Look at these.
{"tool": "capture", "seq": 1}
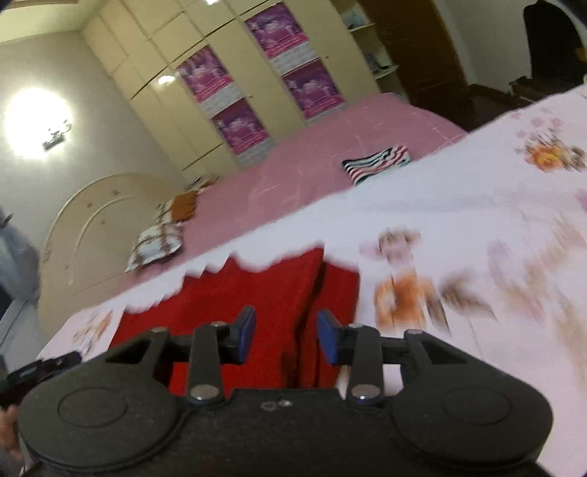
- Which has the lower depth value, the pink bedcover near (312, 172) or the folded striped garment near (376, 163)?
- the folded striped garment
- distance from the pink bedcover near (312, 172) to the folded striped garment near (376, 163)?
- ~305 mm
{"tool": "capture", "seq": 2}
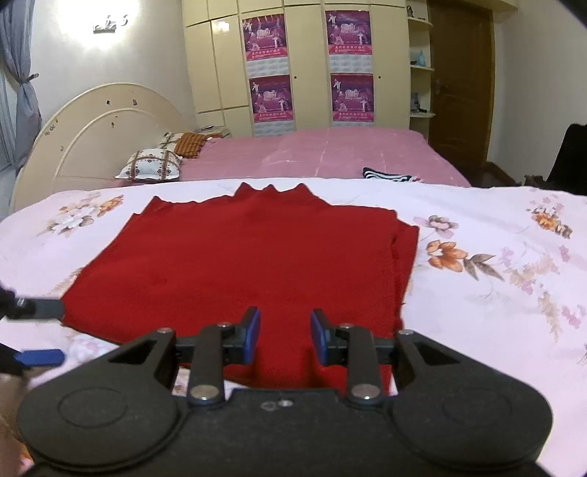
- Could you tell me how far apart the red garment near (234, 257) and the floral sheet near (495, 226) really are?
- ~344 mm
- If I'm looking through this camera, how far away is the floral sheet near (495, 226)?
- ~298 mm
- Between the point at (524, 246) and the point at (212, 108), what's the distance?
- ~2716 mm
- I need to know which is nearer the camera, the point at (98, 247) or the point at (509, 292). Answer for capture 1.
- the point at (509, 292)
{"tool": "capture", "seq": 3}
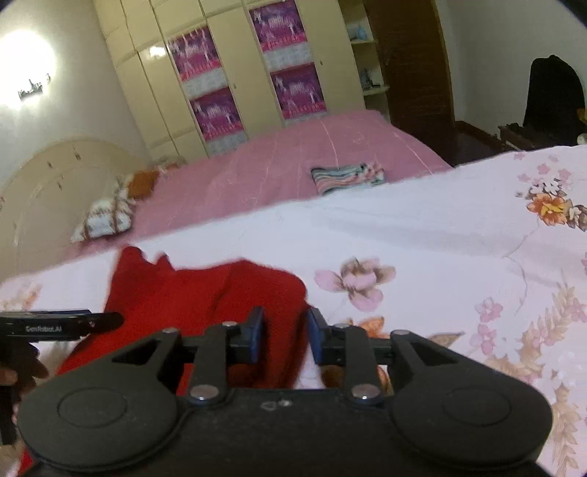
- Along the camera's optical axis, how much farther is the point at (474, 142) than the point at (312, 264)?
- ~1863 mm
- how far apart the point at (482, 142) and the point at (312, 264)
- ~2838 mm
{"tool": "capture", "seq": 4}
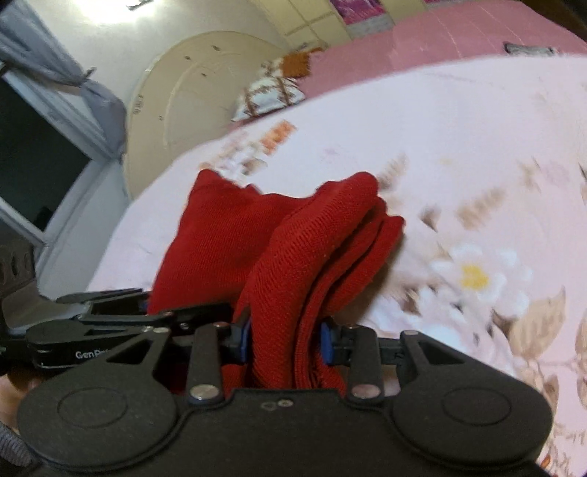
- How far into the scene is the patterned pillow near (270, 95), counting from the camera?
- ~1216 mm
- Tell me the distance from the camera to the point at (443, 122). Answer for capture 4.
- ~241 mm
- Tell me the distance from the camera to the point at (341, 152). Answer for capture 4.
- ~310 mm
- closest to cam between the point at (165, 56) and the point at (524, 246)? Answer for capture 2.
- the point at (524, 246)
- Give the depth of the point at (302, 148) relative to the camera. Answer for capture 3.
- ~1216 mm
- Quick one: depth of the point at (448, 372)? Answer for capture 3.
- ~61 mm
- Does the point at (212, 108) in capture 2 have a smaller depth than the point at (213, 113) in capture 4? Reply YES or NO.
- NO
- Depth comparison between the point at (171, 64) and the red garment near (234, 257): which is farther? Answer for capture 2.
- the point at (171, 64)
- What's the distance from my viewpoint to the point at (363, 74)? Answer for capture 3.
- ~2244 mm
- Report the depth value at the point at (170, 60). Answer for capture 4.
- ~1205 mm
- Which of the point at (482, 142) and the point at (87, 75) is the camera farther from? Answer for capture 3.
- the point at (482, 142)
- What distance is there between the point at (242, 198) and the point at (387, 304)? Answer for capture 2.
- ~271 mm
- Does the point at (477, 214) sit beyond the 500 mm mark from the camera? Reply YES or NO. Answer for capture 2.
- NO
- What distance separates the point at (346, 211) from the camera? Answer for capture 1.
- ~325 mm
